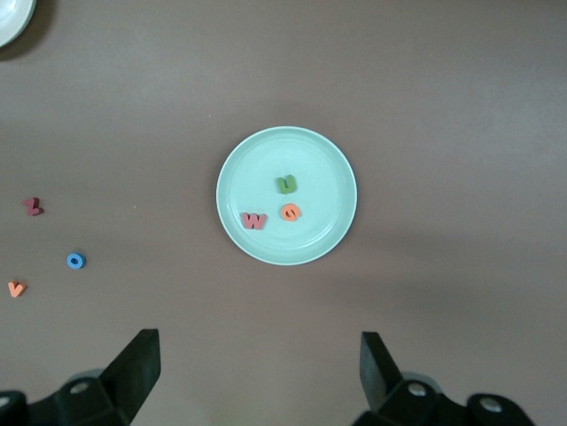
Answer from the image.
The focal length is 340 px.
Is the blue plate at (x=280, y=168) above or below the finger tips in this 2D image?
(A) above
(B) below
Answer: (A) above
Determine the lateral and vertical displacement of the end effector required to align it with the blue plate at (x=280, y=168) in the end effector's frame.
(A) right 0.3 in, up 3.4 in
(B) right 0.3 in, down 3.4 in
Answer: (A) right 0.3 in, up 3.4 in
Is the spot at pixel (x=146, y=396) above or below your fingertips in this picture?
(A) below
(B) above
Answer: (A) below
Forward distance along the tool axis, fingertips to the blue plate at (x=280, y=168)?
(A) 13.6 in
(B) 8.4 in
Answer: (A) 13.6 in
